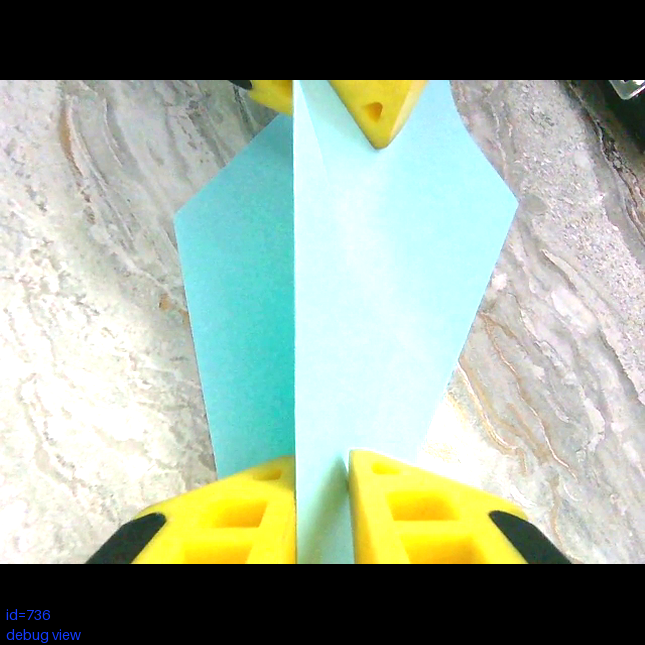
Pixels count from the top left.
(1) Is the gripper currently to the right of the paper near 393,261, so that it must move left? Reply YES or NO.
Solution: NO
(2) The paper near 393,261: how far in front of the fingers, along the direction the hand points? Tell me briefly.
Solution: About 1.9 inches.
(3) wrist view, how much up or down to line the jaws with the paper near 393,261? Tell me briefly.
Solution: Should be 1.5 inches up.
